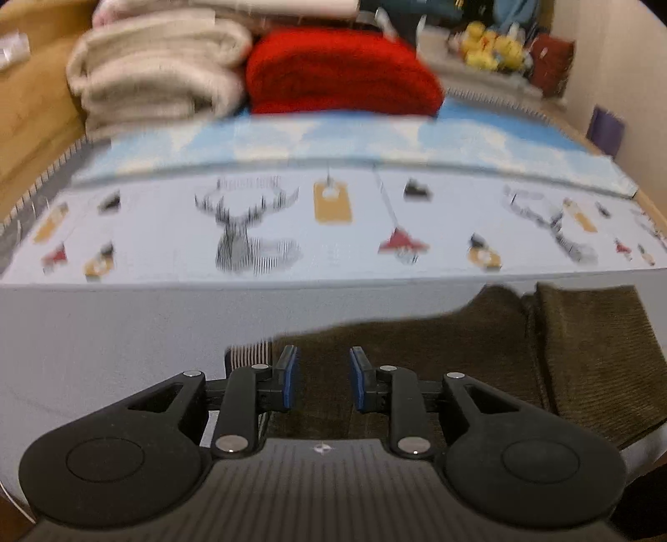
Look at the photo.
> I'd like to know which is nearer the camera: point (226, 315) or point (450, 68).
point (226, 315)
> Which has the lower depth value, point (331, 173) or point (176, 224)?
point (176, 224)
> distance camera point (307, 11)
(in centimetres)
63.6
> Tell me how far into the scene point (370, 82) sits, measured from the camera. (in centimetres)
73.2
